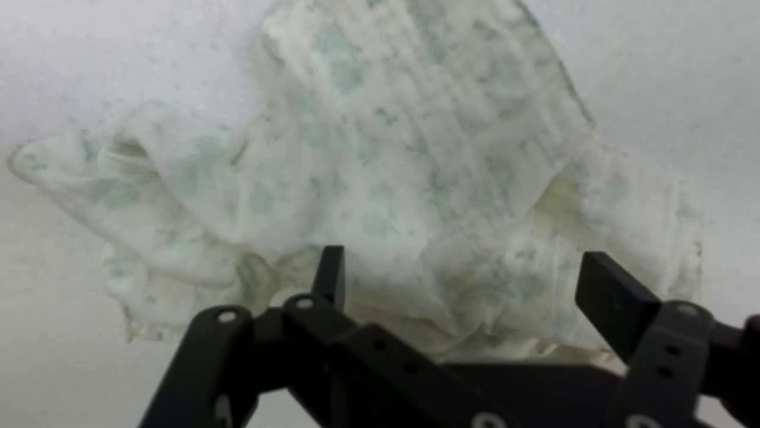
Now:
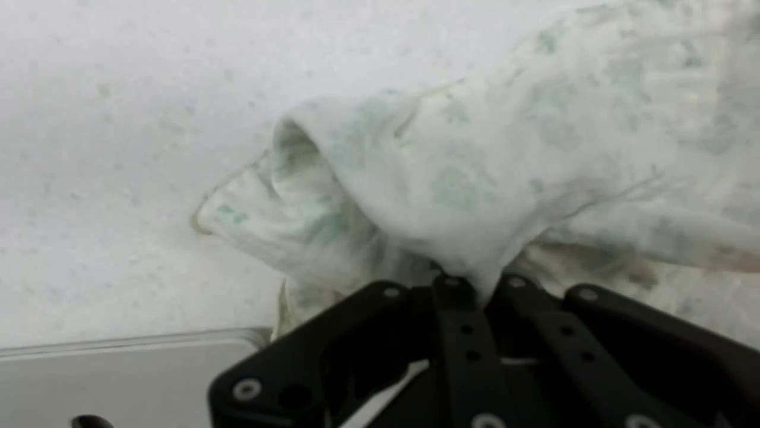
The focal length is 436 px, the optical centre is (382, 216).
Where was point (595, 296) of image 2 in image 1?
on the gripper
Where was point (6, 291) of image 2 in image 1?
out of view
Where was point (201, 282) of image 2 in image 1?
out of view
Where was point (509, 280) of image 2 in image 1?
on the gripper
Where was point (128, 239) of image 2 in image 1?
out of view
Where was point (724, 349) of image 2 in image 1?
on the gripper
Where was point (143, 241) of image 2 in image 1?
out of view
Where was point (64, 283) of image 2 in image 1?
out of view
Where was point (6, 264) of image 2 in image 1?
out of view
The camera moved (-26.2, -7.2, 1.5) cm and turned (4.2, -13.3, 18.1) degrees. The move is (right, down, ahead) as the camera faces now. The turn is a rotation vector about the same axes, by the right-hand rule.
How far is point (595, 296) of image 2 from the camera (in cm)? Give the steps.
Match in image 1: it moves with the camera, so can't triangulate
Depth by eye ≈ 11.9 cm
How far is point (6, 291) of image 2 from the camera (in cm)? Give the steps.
Match in image 1: out of view, so can't triangulate
Depth by eye ≈ 19.8 cm
